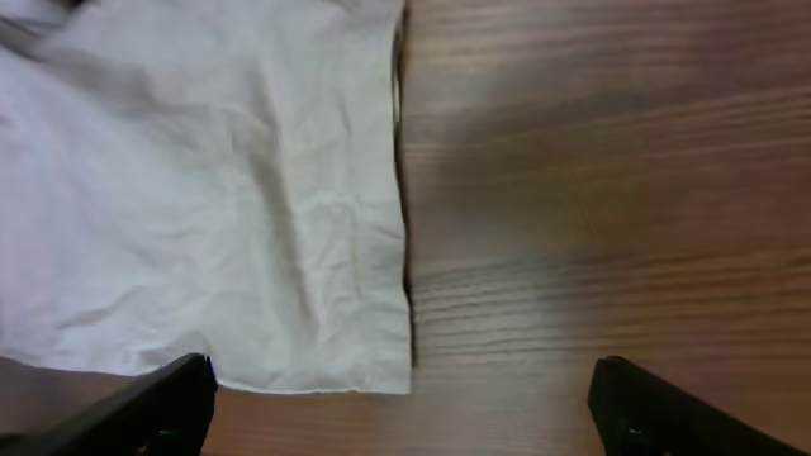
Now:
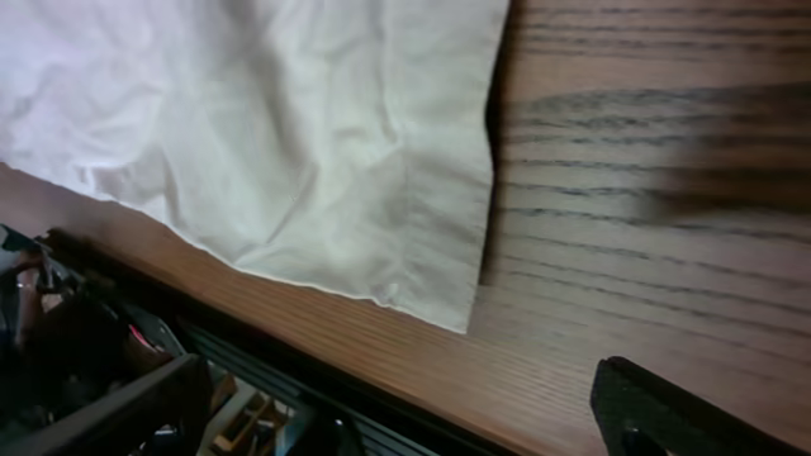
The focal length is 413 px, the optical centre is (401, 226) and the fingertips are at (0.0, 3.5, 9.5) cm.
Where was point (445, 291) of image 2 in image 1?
[395, 371]
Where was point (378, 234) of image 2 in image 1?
[356, 349]
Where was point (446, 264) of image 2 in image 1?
[394, 355]
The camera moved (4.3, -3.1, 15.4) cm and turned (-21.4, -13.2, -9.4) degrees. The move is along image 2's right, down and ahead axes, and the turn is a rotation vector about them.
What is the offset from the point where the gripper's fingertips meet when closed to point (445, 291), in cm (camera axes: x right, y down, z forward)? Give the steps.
Same point in image 1: (395, 371)
Lens distortion: small
Without the rotation = (395, 371) rotated by (21.4, 13.2, 9.4) degrees = (479, 217)
Shift in y = 217 - 291 = -74 px
Pixels from centre = 217 - 226 = -9 px
Depth = (focal length × move down - pixels from centre × move ahead) / shift = (413 × (-3.1) - (-9) × 15.4) / (-74) = (-1280.3 - (-138.6)) / (-74) = -1141.7 / (-74) = 15.4 cm
Right of the camera = (x - centre x) × depth / focal length = (445 - 401) × 15.4 / 413 = 1.6 cm
Down from the camera = (y - centre y) × depth / focal length = (291 - 226) × 15.4 / 413 = 2.4 cm
Offset = (right, down, depth) - fingertips = (1.6, 2.4, 15.4) - (0.0, 3.5, 9.5) = (1.6, -1.1, 5.9) cm
Between the fingers? no
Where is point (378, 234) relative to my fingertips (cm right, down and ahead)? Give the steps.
Same point in image 1: (356, 349)
Lens distortion: small
Without the rotation = (356, 349) rotated by (21.4, 13.2, 9.4) degrees = (446, 190)
Shift in x = 446 - 378 = 68 px
Pixels from centre = 446 - 401 = 45 px
Depth = (focal length × move right - pixels from centre × move ahead) / shift = (413 × 4.3 - 45 × 15.4) / 68 = (1775.9 - 693) / 68 = 1082.9 / 68 = 15.9 cm
Right of the camera = (x - centre x) × depth / focal length = (378 - 401) × 15.9 / 413 = -0.9 cm
Down from the camera = (y - centre y) × depth / focal length = (234 - 226) × 15.9 / 413 = 0.3 cm
Offset = (right, down, depth) - fingertips = (-0.9, 0.3, 15.9) - (0.0, 3.5, 9.5) = (-0.9, -3.2, 6.4) cm
Between the fingers? no
